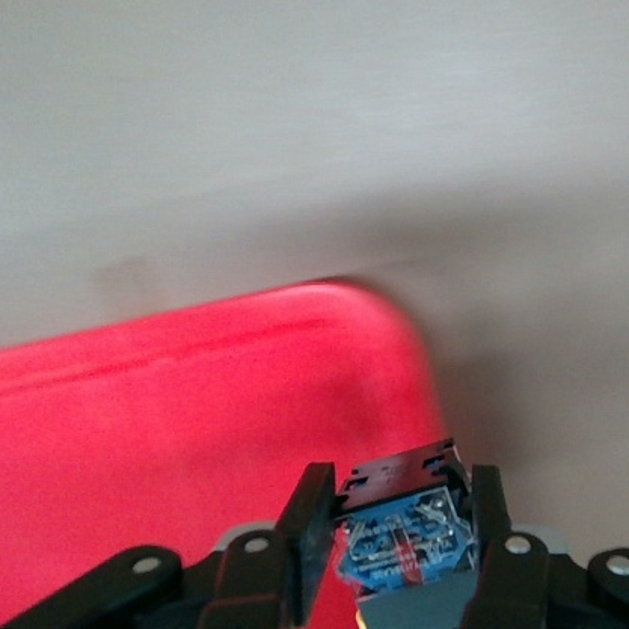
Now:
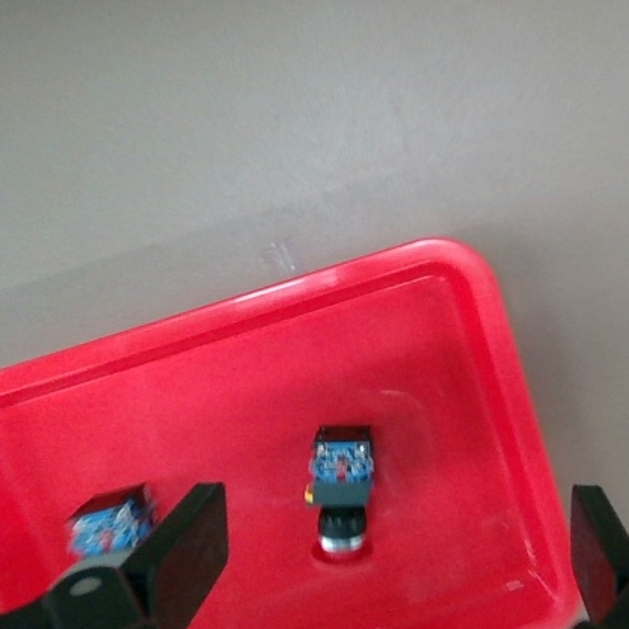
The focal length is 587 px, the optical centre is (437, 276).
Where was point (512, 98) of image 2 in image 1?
[474, 77]
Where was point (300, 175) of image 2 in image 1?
[157, 168]
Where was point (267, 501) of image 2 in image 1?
hidden
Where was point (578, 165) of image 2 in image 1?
[567, 184]
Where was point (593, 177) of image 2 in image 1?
[588, 204]
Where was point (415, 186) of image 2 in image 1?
[321, 196]
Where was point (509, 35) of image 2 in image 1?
out of view
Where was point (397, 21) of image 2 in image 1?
out of view
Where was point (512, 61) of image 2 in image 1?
[479, 19]
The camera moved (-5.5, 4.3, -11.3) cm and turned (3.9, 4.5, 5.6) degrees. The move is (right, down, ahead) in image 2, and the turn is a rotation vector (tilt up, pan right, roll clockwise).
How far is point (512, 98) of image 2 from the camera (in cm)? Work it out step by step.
Same point in image 1: (474, 77)
Lens distortion: small
Without the rotation = (474, 77) rotated by (-3.9, -4.5, -5.6) degrees = (410, 120)
Shift in x = 410 − 512 = -102 px
Pixels from centre = 410 − 437 = -27 px
Depth = (focal length × move right − pixels from centre × move ahead) / shift = (587 × (-5.5) − (-27) × (-11.3)) / (-102) = (-3228.5 − 305.1) / (-102) = -3533.6 / (-102) = 34.6 cm
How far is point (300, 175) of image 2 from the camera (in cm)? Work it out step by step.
Same point in image 1: (157, 168)
Lens distortion: small
Without the rotation = (157, 168) rotated by (-3.9, -4.5, -5.6) degrees = (93, 236)
Shift in x = 93 − 300 = -207 px
Pixels from centre = 93 − 437 = -344 px
Depth = (focal length × move right − pixels from centre × move ahead) / shift = (587 × (-5.5) − (-344) × (-11.3)) / (-207) = (-3228.5 − 3887.2) / (-207) = -7115.7 / (-207) = 34.4 cm
